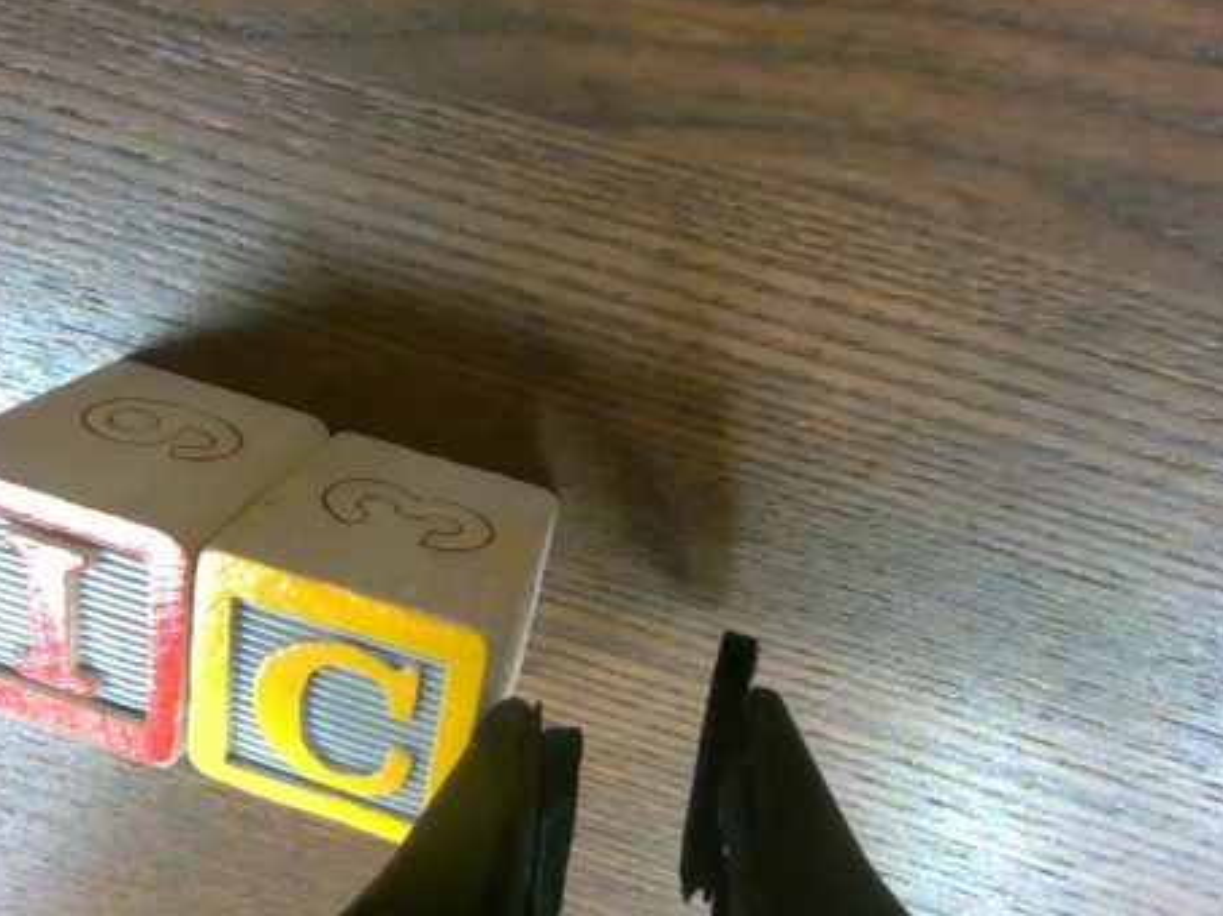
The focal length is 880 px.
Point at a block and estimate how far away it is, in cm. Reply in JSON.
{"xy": [76, 498], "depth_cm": 8.4}
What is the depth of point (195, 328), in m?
0.11
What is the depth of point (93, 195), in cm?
10.3
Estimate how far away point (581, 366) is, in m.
0.10
